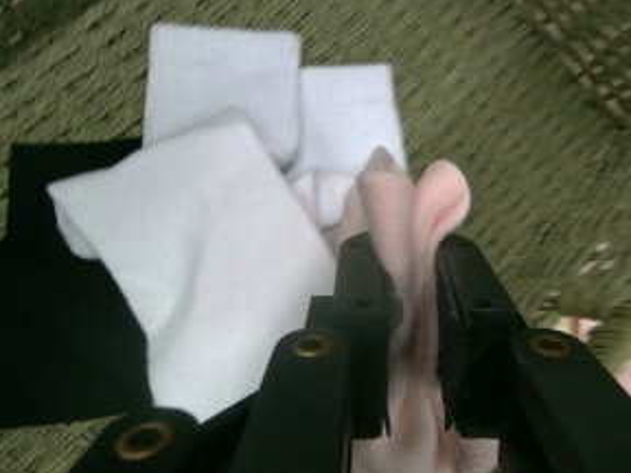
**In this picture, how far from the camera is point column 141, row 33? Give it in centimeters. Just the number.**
23.7

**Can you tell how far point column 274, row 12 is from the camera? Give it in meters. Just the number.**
0.249

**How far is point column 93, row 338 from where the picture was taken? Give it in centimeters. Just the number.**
20.9

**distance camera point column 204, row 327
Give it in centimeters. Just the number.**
19.2

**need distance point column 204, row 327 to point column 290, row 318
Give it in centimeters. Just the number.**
3.4

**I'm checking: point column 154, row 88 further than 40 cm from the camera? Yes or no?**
No.

